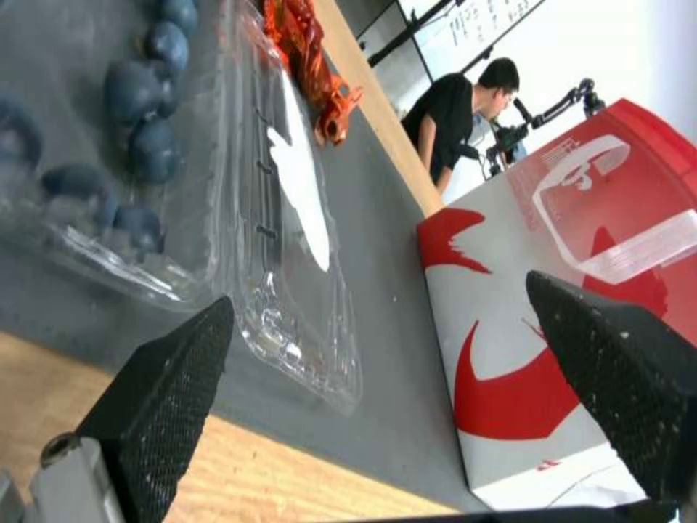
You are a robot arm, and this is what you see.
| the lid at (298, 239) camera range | 233mm |
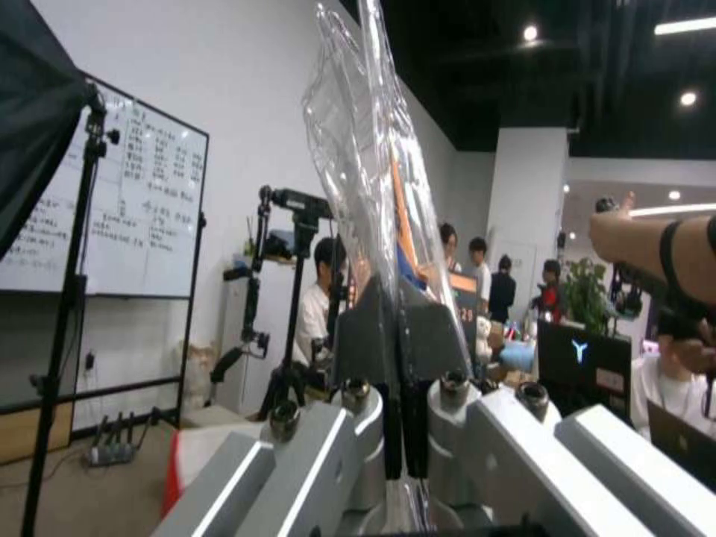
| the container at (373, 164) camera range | 154mm |
